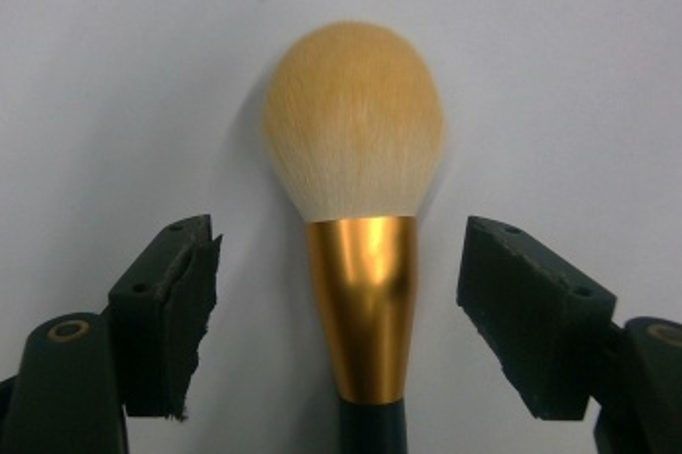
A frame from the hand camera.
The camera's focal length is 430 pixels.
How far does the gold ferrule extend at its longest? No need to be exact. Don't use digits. five centimetres
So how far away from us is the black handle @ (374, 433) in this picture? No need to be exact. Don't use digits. eleven centimetres
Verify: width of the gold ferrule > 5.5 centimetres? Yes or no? no
